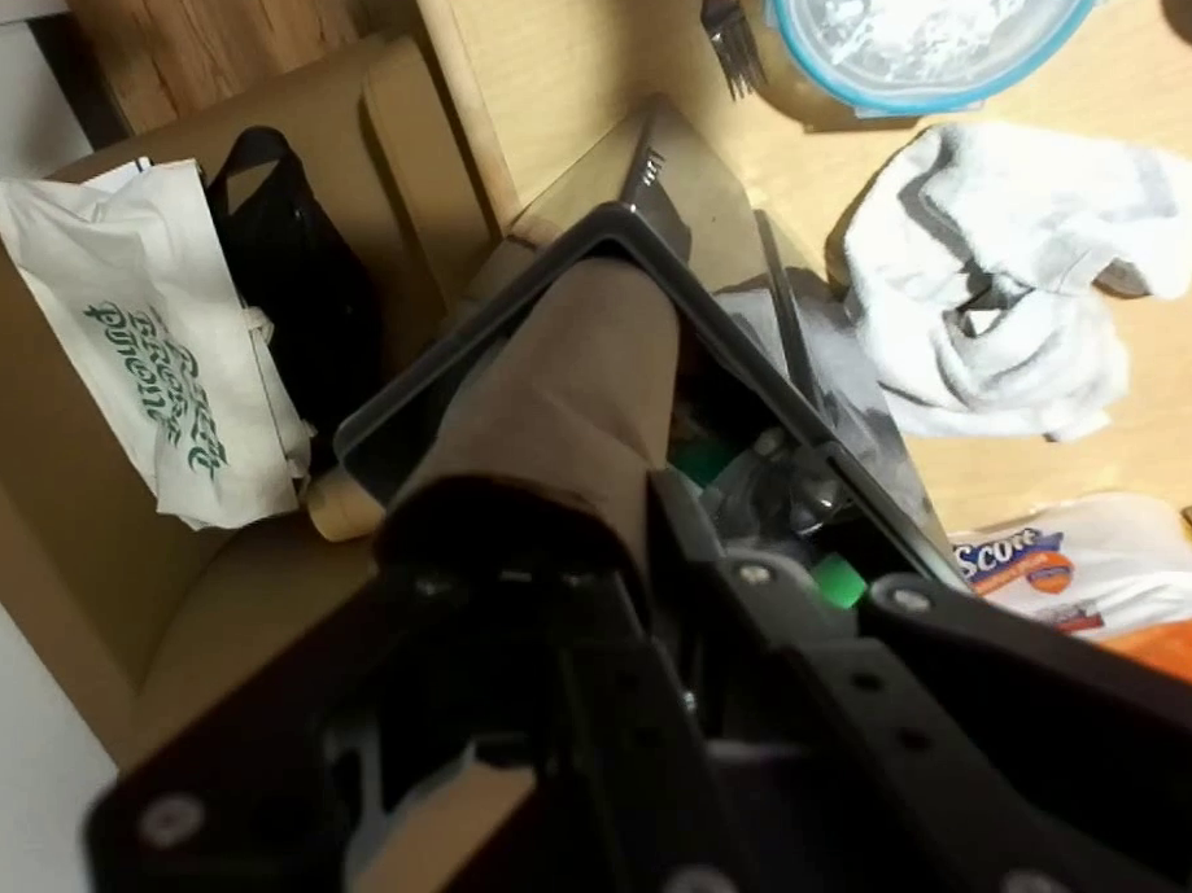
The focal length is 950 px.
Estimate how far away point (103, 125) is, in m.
1.470
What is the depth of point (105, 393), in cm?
117.0
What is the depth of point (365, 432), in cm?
34.7
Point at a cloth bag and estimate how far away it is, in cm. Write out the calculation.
Position in the image: (117, 253)
Endpoints: (92, 188), (248, 523)
Apparent size = √((248 - 92)² + (523 - 188)²) = 370 px
True size ≈ 39.8 cm
Distance = focal length · true size / apparent size = 950 · 39.8 / 370 = 102.2 cm
